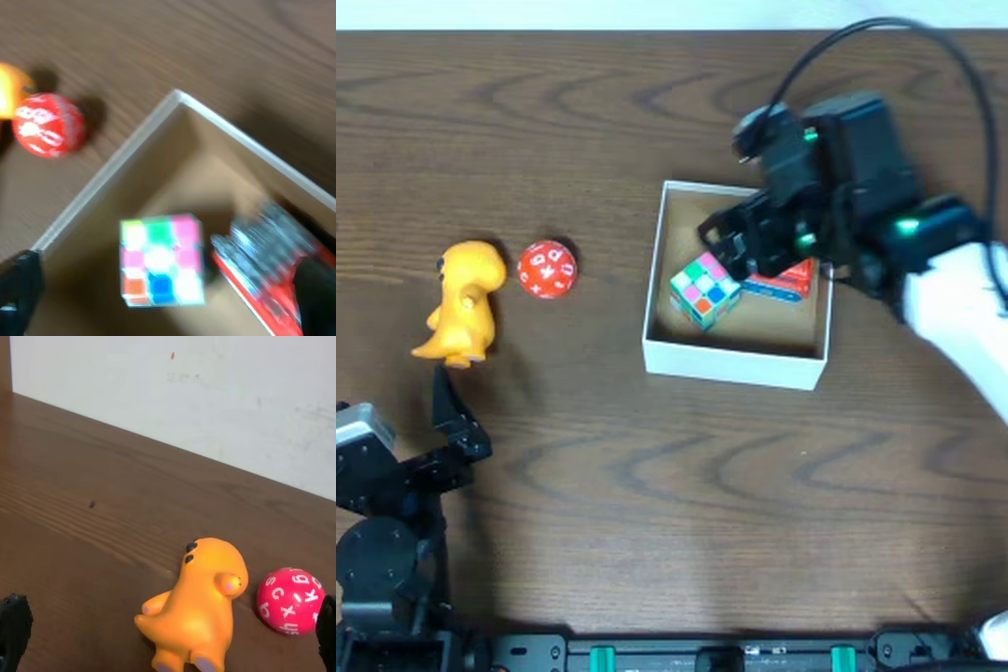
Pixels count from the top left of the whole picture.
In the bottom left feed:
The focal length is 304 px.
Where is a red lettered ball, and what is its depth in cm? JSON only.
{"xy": [290, 602], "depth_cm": 27.9}
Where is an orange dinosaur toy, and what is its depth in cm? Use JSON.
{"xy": [200, 608], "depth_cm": 22.9}
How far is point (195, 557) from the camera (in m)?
0.28
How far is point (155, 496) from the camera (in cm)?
46.3
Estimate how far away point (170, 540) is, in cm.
38.4
